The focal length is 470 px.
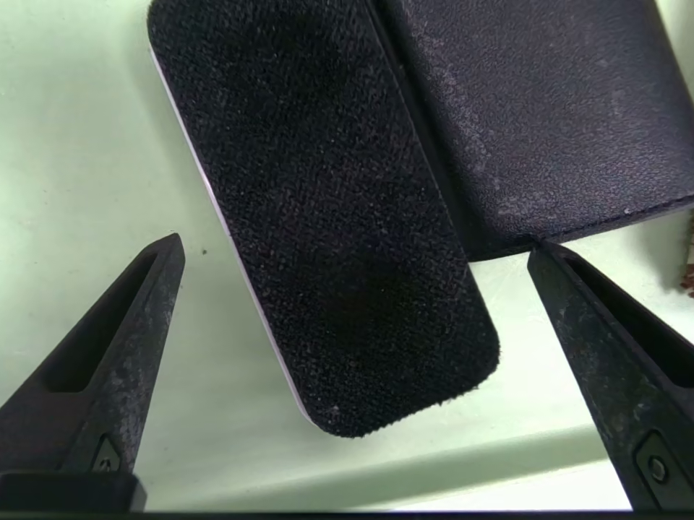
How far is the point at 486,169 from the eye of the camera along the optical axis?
120 millimetres

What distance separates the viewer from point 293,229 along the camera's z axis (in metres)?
0.12

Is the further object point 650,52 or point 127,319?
point 650,52

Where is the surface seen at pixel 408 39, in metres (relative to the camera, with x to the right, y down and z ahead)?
(0.015, -0.056, 0.119)

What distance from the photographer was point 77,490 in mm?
56

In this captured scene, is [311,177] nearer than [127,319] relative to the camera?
No

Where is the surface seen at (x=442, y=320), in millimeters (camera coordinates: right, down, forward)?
(24, 15, 120)

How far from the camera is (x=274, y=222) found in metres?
0.11

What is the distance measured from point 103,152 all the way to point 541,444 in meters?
0.17

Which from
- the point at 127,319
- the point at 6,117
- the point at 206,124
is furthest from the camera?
the point at 6,117

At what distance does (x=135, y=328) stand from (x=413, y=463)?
106mm

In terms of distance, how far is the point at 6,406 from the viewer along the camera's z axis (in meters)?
0.07

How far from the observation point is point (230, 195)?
0.11m

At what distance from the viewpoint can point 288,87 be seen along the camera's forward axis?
0.373 feet

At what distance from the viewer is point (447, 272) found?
119mm

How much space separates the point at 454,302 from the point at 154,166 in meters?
0.10

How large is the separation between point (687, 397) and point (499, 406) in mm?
85

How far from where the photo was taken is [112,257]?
141 mm

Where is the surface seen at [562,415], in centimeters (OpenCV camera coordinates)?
(7.1, 5.2, 15.8)

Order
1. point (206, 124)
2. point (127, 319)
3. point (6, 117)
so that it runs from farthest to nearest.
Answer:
point (6, 117)
point (206, 124)
point (127, 319)

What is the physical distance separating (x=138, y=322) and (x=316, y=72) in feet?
0.24

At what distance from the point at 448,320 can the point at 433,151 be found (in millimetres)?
44

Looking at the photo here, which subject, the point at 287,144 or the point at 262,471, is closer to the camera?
the point at 287,144
